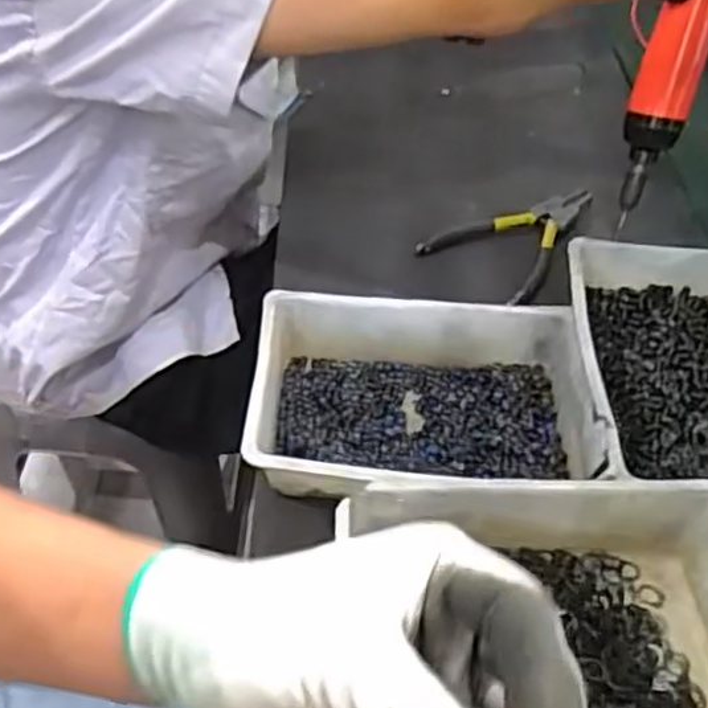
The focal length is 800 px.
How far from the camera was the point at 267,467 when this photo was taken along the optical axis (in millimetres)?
435

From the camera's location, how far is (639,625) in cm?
43.5

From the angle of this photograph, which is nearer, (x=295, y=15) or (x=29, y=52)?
(x=295, y=15)

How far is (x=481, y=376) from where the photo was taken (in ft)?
1.818

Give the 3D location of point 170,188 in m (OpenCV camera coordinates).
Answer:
(-0.154, -0.138, 0.656)

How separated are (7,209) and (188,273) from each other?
0.592 ft

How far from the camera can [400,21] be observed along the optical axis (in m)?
0.457

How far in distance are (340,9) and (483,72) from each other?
1.513 ft

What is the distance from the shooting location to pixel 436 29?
46.2 cm

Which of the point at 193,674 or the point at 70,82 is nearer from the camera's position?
the point at 193,674

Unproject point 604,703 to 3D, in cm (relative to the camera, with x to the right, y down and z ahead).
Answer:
(12.1, 17.2, 40.6)

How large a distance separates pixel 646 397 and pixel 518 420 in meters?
0.085

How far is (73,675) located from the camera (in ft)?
1.042

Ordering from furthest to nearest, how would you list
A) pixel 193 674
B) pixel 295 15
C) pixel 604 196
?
1. pixel 604 196
2. pixel 295 15
3. pixel 193 674

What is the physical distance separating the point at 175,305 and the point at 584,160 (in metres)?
0.403

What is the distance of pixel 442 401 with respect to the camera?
54.0 cm

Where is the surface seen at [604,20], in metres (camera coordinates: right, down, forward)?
(0.271, -0.368, 0.929)

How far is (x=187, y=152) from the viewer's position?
63.6 cm

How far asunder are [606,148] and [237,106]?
35.9 cm

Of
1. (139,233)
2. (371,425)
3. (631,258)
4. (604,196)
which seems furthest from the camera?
(604,196)

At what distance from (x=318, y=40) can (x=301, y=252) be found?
0.638 ft

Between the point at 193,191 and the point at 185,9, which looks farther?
the point at 193,191

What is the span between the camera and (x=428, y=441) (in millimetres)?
517
